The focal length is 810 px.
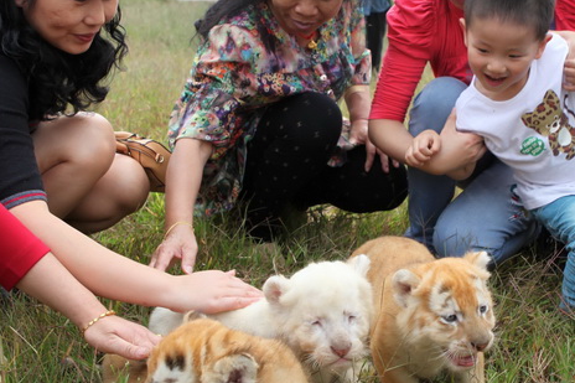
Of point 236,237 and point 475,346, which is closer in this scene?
point 475,346

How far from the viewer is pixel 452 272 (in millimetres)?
2587

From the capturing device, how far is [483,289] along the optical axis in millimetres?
2629

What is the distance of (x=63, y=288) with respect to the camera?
102 inches

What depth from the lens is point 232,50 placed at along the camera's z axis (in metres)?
3.55

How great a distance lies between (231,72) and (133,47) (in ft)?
28.2

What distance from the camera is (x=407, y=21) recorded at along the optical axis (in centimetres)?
363

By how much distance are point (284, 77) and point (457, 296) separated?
1.50 metres

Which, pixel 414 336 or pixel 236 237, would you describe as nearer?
pixel 414 336

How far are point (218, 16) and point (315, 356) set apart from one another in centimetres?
170

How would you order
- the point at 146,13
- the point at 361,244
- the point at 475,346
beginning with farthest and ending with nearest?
the point at 146,13 > the point at 361,244 > the point at 475,346

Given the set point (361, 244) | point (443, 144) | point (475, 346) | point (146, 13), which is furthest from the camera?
point (146, 13)

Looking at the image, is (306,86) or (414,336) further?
(306,86)

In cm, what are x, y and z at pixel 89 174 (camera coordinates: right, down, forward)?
(-79, -7, 341)

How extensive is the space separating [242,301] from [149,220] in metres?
1.78

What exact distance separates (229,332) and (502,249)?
5.32 feet

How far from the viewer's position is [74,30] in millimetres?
2990

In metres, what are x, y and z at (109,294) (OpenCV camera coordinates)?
(-0.56, 0.33, 2.72)

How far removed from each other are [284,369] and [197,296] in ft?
1.59

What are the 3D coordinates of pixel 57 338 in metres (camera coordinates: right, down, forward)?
(-0.77, 0.49, 2.90)

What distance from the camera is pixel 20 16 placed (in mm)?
3022

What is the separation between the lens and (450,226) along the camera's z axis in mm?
3496

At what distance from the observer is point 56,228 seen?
108 inches
